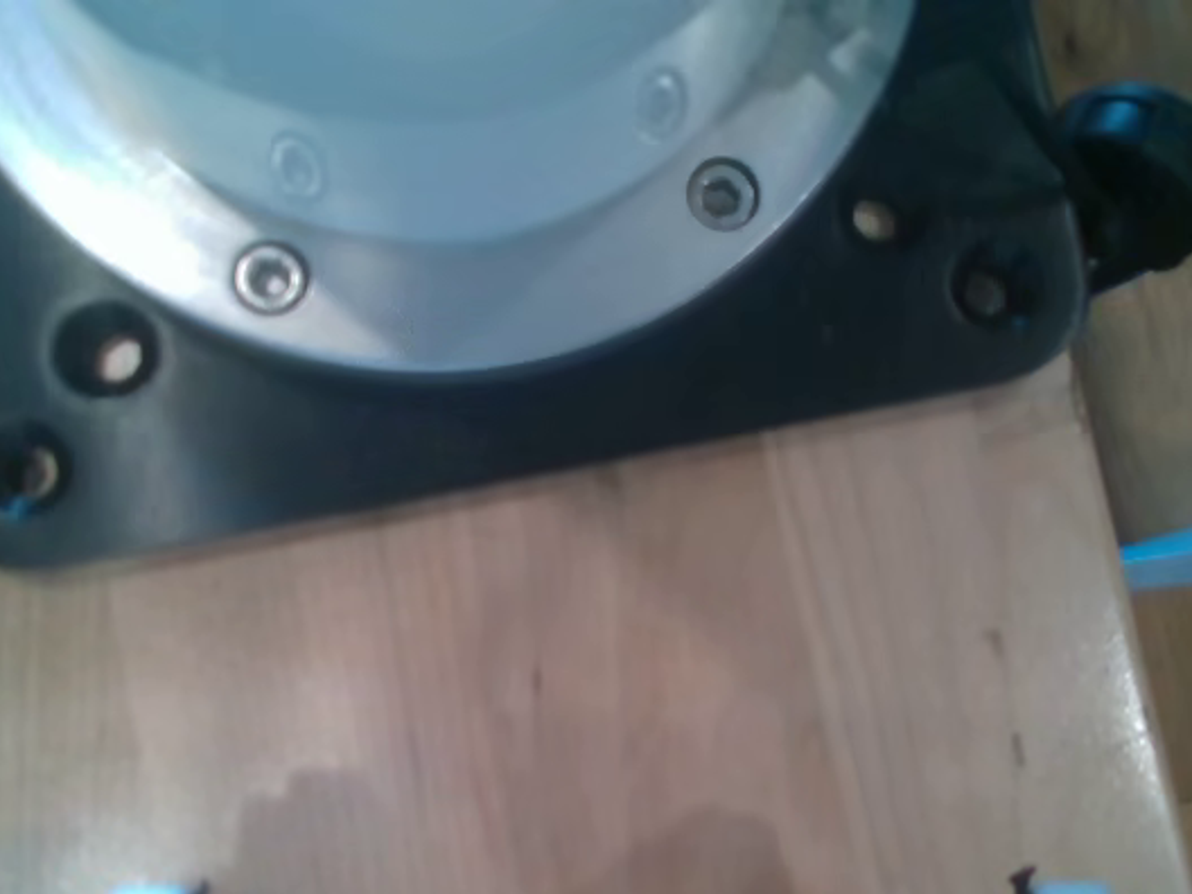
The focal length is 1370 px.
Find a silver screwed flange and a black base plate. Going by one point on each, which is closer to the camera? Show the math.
Silver screwed flange: pixel (432, 204), depth ~ 12.1 cm
Black base plate: pixel (477, 452), depth ~ 17.3 cm
Depths: 12.1 < 17.3
Closer: silver screwed flange
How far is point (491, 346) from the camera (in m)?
0.15
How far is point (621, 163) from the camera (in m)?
0.12
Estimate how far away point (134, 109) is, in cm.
12.0
